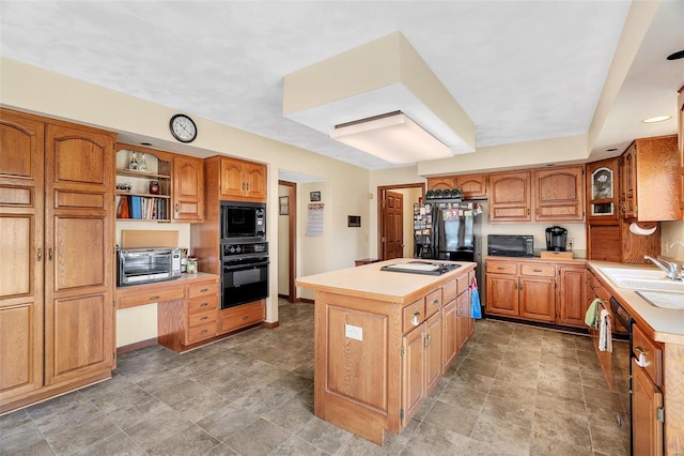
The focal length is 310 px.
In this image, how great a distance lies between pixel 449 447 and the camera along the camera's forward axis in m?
1.87

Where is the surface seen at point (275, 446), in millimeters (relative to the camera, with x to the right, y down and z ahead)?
(-408, 1334, 1887)

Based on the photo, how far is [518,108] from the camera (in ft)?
10.0

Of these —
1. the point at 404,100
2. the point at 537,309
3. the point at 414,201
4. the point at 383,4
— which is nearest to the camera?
the point at 383,4

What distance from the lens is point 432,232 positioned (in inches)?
188

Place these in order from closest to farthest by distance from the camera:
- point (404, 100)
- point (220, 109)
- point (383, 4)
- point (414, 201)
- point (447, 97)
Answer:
point (383, 4)
point (404, 100)
point (447, 97)
point (220, 109)
point (414, 201)

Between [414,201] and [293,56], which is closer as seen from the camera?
[293,56]

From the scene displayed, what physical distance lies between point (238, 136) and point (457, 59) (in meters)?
2.56

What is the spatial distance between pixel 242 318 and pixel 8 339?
6.68 ft

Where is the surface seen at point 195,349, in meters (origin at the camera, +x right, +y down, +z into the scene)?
(-1.62, 1.33, 3.40)

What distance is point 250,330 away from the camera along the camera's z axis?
4.02 meters

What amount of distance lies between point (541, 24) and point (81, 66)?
314cm

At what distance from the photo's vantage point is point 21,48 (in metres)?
2.07

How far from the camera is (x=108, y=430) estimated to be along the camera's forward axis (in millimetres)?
2039

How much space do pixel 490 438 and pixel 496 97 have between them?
269cm

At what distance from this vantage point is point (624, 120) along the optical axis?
96.7 inches

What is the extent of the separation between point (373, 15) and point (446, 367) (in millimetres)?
2617

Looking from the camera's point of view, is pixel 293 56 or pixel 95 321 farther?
pixel 95 321

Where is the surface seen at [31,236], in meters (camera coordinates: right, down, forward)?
(-2.33, 0.06, 2.32)

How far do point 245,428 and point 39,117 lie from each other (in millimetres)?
2746

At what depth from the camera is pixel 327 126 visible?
255 centimetres

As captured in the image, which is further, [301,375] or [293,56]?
[301,375]

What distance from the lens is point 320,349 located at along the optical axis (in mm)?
2133
